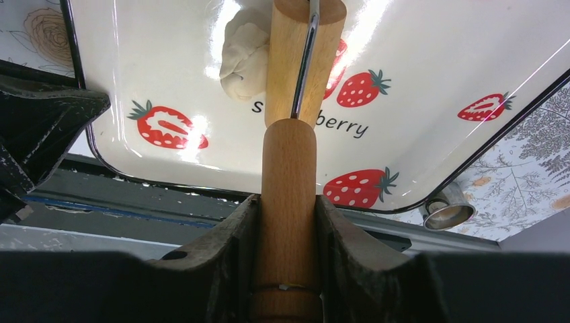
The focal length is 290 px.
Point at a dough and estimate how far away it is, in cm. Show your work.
Position in the image: (246, 47)
Edge pixels: (241, 101), (247, 24)
Apparent size = √((247 - 241)² + (101 - 24)²) = 77 px
True size ≈ 5.2 cm
Depth = focal length · true size / apparent size = 290 · 5.2 / 77 = 19.6 cm
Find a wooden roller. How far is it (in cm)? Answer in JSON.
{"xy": [290, 20], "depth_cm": 15.3}
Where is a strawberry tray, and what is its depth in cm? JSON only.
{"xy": [448, 67], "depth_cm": 23.0}
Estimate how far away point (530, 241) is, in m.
0.479
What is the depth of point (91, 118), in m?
0.202
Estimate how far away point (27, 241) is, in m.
0.361
